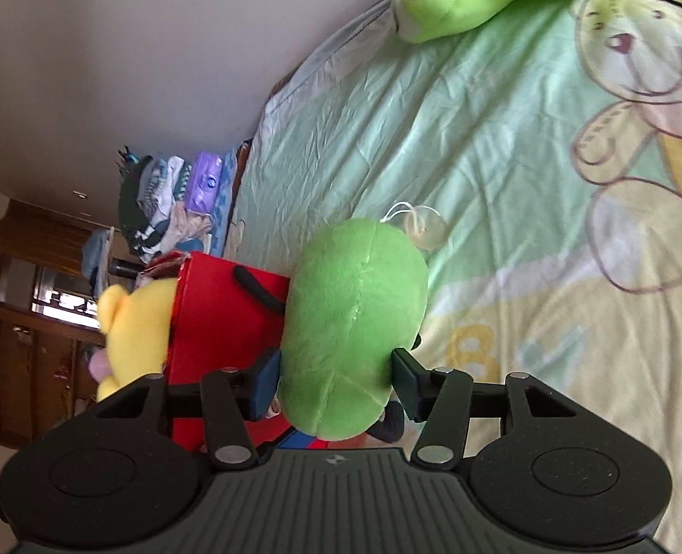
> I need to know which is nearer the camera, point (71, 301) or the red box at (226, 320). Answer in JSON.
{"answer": "red box at (226, 320)"}
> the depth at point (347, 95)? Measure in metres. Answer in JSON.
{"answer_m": 0.330}
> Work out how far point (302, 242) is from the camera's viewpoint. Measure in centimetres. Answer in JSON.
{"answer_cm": 33.3}
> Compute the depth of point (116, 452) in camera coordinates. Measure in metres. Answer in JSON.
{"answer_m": 0.050}
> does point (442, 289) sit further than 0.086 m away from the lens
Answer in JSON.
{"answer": true}
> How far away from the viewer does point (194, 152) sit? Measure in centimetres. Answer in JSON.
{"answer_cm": 87.3}
